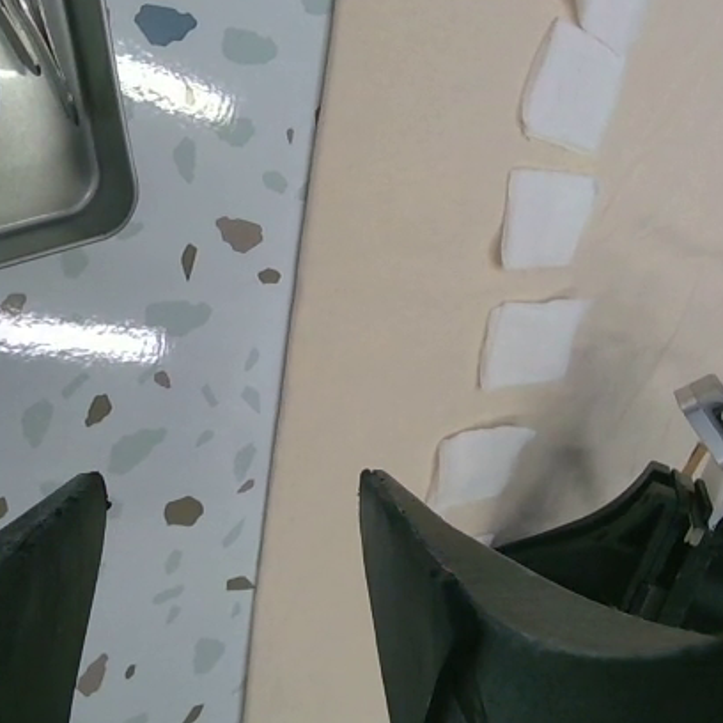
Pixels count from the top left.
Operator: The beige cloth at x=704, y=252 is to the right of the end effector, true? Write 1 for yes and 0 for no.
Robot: 1
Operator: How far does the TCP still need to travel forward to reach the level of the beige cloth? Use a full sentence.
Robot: The fingertips would draw level with the beige cloth after a forward move of 28.3 centimeters.
